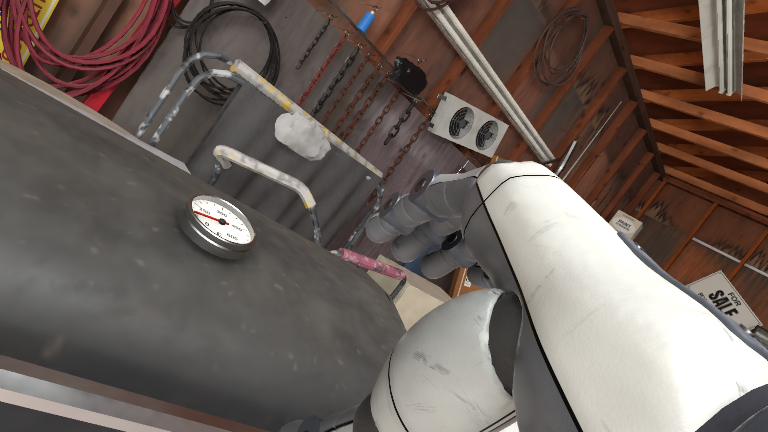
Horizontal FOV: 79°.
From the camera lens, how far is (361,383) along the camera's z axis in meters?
0.445

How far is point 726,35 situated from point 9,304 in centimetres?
409.5

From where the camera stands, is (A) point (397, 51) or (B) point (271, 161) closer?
(B) point (271, 161)

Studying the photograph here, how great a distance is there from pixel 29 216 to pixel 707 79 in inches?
181.05

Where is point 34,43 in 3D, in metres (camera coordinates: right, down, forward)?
(-1.252, -0.618, 1.658)

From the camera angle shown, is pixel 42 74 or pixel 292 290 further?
pixel 42 74

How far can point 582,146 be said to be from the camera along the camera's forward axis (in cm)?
480.4

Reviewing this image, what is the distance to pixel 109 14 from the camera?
187.1 centimetres

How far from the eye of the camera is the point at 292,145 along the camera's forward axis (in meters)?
2.114

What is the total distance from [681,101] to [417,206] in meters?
5.460

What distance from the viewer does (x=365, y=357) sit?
47.0 centimetres

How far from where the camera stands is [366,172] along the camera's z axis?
8.200ft

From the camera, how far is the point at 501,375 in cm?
9.4

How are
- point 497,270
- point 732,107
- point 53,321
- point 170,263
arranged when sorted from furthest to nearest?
1. point 732,107
2. point 170,263
3. point 53,321
4. point 497,270

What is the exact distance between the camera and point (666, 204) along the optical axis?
6.280 metres

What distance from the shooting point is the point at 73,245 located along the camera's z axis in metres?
0.324

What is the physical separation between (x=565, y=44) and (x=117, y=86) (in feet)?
10.895

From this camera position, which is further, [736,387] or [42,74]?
[42,74]

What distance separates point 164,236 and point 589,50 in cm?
435.1

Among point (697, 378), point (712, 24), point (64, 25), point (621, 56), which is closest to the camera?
point (697, 378)

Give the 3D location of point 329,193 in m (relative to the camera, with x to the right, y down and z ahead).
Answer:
(-0.285, -0.118, 2.422)

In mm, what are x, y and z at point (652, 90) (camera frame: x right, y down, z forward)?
(2835, -1325, 4885)
